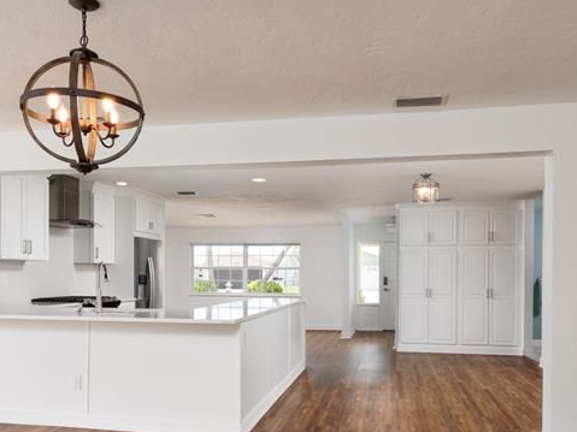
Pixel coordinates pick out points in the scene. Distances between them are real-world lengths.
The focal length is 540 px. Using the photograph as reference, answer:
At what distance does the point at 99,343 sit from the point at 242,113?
2.08 metres

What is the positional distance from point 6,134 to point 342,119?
107 inches

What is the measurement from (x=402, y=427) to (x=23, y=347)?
3.12 meters

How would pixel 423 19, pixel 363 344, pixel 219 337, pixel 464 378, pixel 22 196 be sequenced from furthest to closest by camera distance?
1. pixel 363 344
2. pixel 464 378
3. pixel 22 196
4. pixel 219 337
5. pixel 423 19

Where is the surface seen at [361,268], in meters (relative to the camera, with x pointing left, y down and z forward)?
(-1.50, 1.13, 10.88)

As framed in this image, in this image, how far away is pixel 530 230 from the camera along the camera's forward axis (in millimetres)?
7839

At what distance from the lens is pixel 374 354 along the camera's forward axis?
307 inches

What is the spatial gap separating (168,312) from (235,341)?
771mm

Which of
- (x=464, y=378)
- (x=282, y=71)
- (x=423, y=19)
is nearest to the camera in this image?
(x=423, y=19)

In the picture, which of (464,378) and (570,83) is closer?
(570,83)

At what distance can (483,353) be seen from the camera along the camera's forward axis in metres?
7.86

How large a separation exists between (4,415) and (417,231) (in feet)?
20.0

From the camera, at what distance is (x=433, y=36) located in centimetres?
270

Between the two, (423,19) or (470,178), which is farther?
(470,178)

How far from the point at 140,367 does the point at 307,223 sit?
712 centimetres

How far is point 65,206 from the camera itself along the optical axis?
591 cm

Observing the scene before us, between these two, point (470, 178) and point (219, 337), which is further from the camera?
point (470, 178)

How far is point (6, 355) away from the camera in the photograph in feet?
13.9

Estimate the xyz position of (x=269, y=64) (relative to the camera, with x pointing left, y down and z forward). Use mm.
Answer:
(105, -803, 3038)

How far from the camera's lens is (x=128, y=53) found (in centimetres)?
290

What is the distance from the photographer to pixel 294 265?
441 inches

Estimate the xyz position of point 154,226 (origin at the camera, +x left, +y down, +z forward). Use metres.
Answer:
(1.94, 0.20, 7.80)

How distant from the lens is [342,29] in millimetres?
2629
